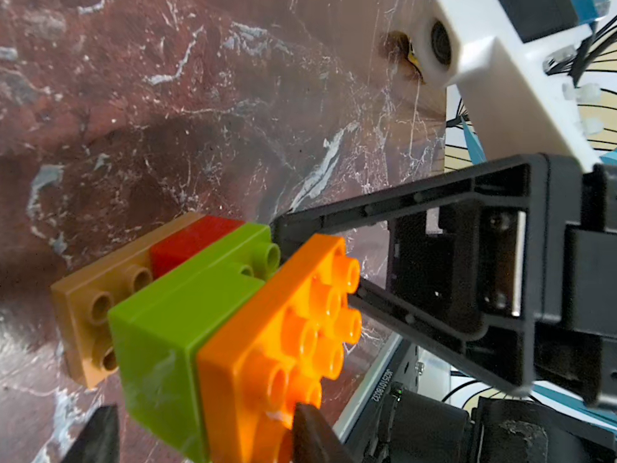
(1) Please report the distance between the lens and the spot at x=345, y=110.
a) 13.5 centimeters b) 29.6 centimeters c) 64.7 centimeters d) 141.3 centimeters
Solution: b)
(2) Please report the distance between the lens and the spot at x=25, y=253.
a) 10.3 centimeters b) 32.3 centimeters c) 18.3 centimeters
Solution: a)
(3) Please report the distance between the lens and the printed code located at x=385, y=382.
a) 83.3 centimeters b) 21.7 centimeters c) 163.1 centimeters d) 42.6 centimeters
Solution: d)
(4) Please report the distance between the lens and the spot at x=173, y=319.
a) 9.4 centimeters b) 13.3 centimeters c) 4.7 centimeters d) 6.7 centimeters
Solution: a)
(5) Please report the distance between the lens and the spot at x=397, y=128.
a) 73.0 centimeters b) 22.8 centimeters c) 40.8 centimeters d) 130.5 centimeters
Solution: c)
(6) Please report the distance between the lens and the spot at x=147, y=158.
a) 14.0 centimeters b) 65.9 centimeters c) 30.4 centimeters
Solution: a)
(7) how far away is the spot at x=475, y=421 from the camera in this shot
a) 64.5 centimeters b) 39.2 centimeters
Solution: b)
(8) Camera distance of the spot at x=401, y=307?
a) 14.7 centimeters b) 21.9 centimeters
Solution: a)
